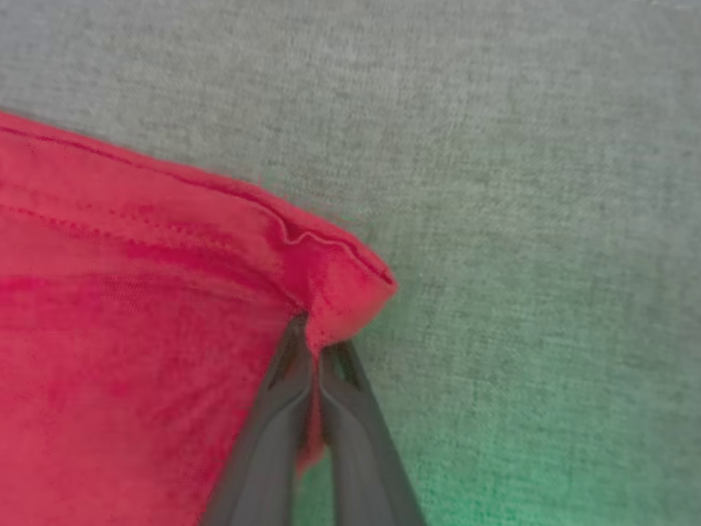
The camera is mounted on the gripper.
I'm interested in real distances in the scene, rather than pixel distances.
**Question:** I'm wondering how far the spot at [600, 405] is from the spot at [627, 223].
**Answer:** 51 mm

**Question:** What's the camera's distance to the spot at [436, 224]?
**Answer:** 121 mm

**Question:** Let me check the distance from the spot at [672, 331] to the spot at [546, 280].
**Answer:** 36 mm

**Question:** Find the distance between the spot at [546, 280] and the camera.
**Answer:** 119 mm

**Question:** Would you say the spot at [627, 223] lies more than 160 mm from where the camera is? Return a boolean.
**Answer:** False

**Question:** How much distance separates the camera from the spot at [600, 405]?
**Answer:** 115 mm

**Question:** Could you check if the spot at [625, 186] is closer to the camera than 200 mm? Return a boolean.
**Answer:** True

